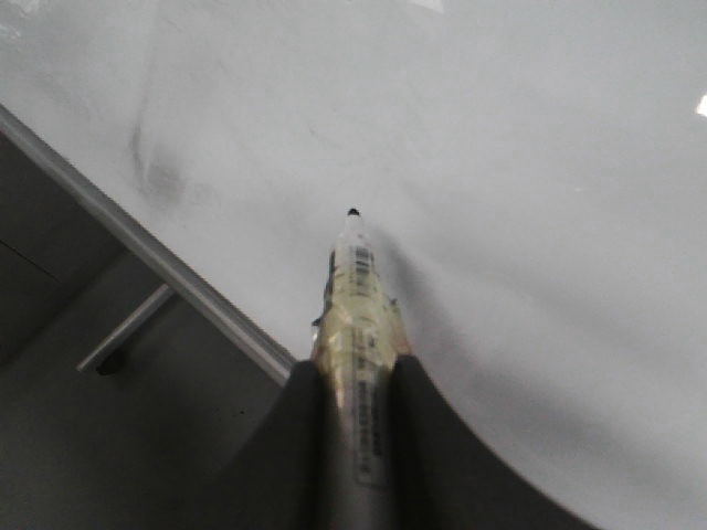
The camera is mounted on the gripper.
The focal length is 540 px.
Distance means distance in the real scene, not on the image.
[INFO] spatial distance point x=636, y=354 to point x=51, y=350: 139.7cm
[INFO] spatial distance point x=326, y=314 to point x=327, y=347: 1.4cm
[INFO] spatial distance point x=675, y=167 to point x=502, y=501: 12.8cm
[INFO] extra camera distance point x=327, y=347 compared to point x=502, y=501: 5.4cm
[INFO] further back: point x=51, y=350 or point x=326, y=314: point x=51, y=350
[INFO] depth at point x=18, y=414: 123.1cm
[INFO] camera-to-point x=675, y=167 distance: 15.6cm
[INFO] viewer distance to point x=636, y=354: 17.7cm
